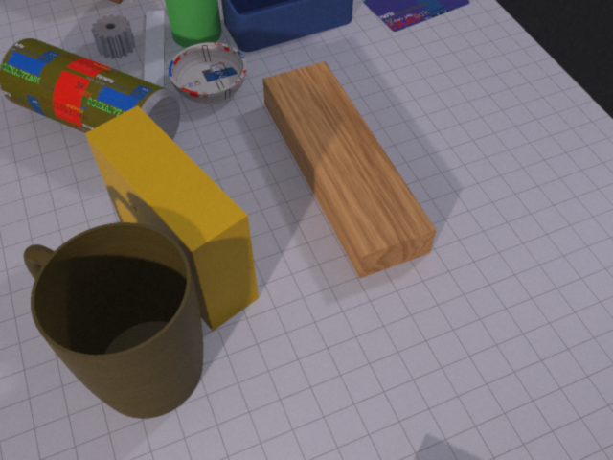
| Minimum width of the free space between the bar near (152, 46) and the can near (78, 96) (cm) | 2.2 |
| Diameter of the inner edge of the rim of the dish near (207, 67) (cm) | 5.8 |
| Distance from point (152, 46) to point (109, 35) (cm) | 3.8 |
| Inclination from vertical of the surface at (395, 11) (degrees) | 90 |
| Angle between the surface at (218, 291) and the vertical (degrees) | 0 |
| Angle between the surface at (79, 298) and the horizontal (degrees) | 87 |
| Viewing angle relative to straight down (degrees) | 36 |
